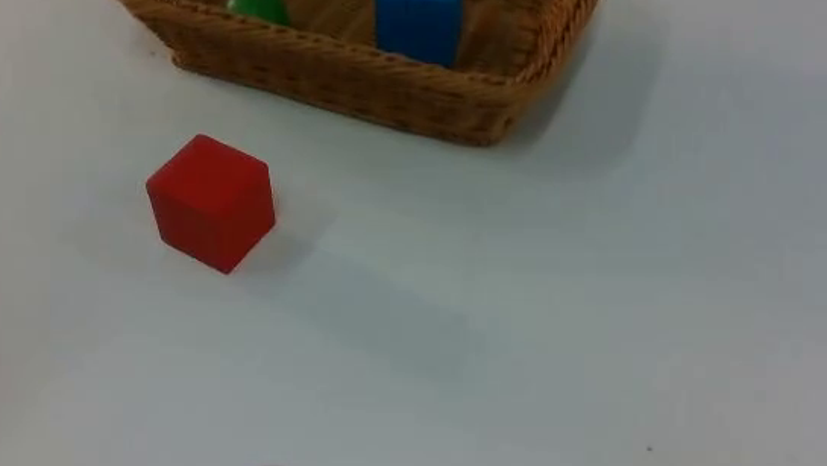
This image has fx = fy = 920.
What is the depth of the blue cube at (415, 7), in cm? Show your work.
Actual span: about 5.2 cm
Opposite edges: (375, 6), (461, 10)
Span in the image = sqrt((461 - 375)^2 + (10 - 6)^2) = 86 px
Distance = focal length * actual span / span in the image = 920 * 5.2 / 86 = 55.6 cm
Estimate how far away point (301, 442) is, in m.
0.438
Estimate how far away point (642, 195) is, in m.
0.537
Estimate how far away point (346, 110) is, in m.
0.583
